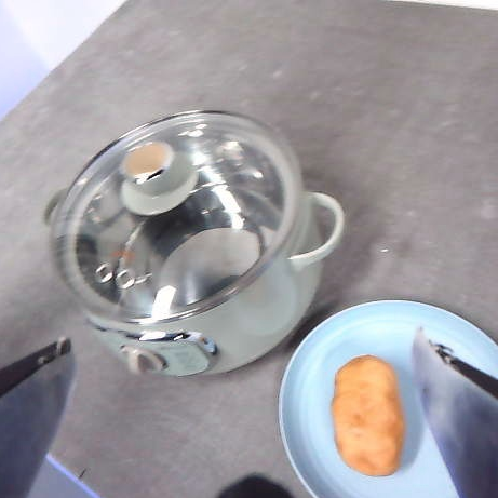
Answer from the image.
Question: Sorting items by how far they are from the camera, farthest first, does the orange-brown potato come after the lid?
Answer: Yes

Question: To focus on the orange-brown potato instead of the lid, should a photographer set the lens nearer or farther?
Answer: Nearer

Question: To shift a digital zoom from framing the lid to framing the orange-brown potato, which horizontal direction must the view pan in the image, left or right?
Answer: Right

Question: Which way would a fan aimed from the orange-brown potato at the lid push the air, right or left as seen by the camera?
Answer: Left

Question: Picture a shutter sliding down over the image from the top. Which gets covered first: the lid or the orange-brown potato?
Answer: The lid

Question: Suppose a sheet of paper hides the photo's left half. Would most of the plate at (379, 328) be hidden?
Answer: No

